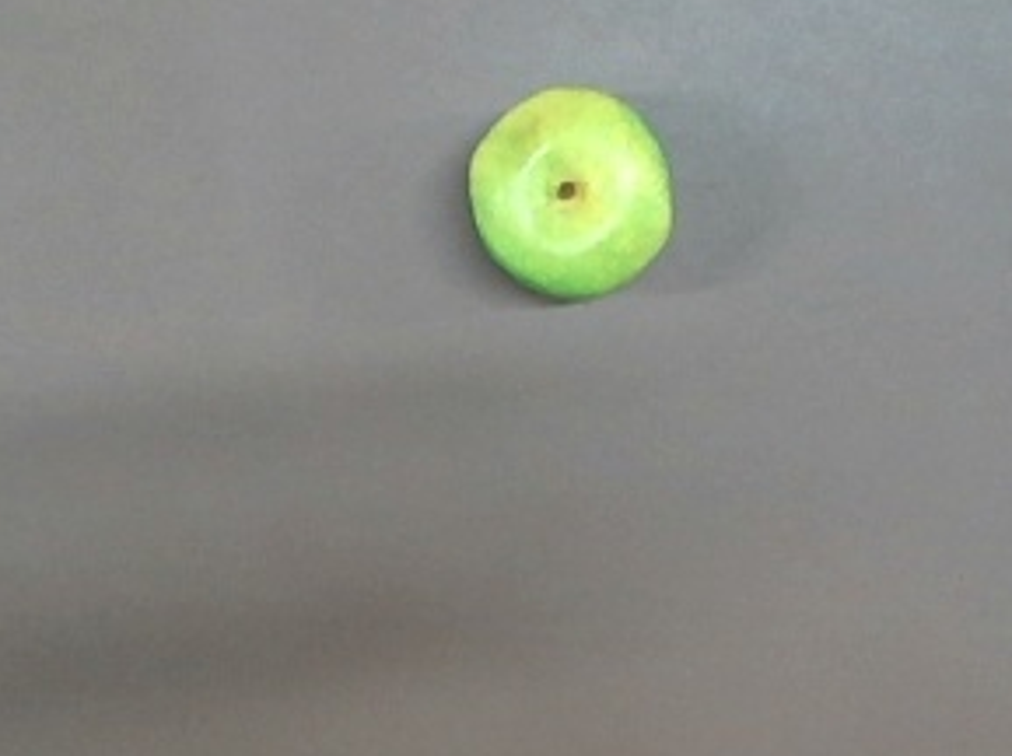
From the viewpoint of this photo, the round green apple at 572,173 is 49.5 cm away.
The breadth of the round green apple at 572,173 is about 7.2 cm.
